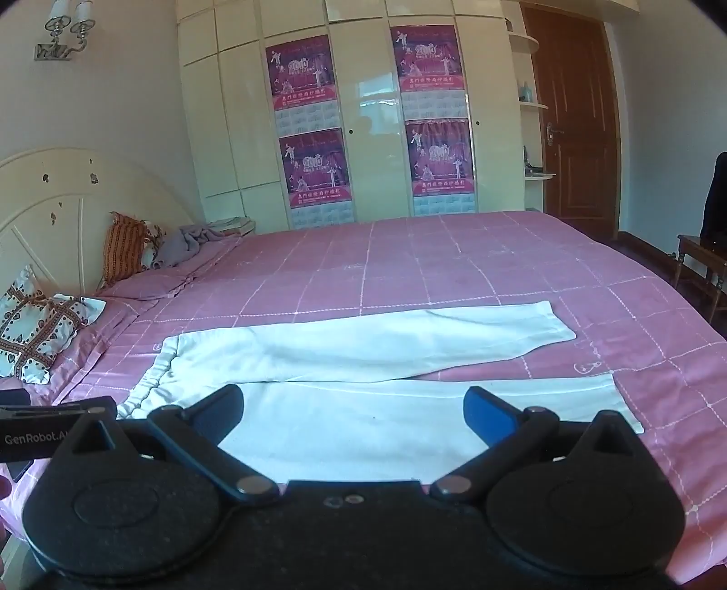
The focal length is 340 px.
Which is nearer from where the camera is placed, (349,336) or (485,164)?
(349,336)

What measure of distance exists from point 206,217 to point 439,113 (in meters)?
1.61

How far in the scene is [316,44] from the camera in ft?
5.00

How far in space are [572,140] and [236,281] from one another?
2.61 metres

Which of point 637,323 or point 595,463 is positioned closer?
point 595,463

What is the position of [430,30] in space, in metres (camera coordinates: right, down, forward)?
(0.429, -1.615, 1.438)

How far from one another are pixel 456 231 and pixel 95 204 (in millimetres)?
1472

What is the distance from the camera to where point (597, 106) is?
1.84 metres

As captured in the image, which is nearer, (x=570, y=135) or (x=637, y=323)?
(x=637, y=323)

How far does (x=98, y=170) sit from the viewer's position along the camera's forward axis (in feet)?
3.46

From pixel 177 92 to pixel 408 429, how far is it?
2.26 m

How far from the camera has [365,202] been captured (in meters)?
1.99

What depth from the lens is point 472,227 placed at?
124.3 cm

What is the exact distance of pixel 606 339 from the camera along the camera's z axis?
1.689ft

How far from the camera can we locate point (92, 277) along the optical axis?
1.06 metres

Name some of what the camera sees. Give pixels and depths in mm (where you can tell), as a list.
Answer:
- bed (454, 268): 892 mm
- wooden chair (707, 251)

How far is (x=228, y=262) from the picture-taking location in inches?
49.74

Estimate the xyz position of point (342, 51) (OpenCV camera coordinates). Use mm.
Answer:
(-77, -1483, 1541)
